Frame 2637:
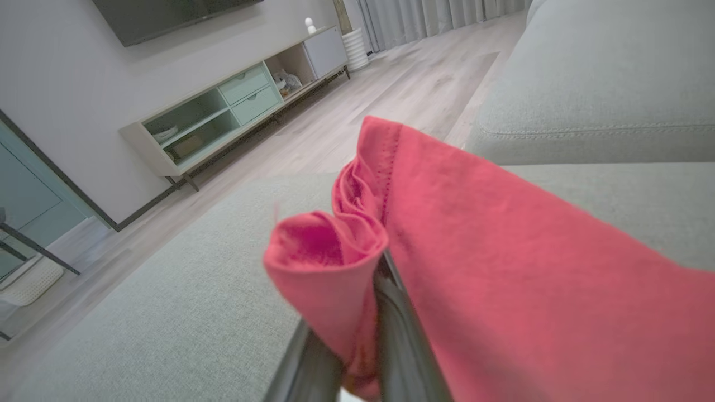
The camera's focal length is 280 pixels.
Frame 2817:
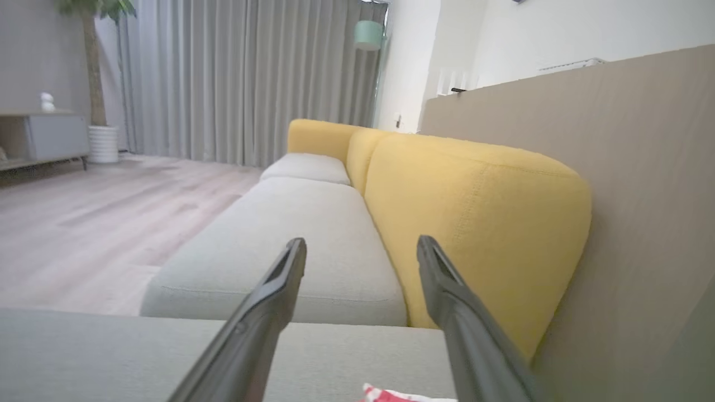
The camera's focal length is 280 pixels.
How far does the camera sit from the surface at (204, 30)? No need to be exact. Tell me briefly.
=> Its depth is about 2.9m.
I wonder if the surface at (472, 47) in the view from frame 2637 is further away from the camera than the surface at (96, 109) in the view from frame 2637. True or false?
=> true
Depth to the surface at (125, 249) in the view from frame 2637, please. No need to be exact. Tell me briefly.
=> I'd say 1.5m.
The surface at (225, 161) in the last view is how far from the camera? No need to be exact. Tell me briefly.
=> It's 3.4m away.
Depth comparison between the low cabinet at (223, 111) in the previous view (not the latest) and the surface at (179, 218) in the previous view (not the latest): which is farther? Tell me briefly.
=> The low cabinet at (223, 111) in the previous view (not the latest) is more distant.
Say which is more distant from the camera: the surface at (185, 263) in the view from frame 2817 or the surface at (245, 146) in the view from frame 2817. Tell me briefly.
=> The surface at (245, 146) in the view from frame 2817 is further away.
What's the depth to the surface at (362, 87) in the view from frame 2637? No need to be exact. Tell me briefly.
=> Depth: 2.3m.
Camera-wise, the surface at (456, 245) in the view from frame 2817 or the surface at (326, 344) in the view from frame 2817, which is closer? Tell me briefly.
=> The surface at (326, 344) in the view from frame 2817, by the look of it.
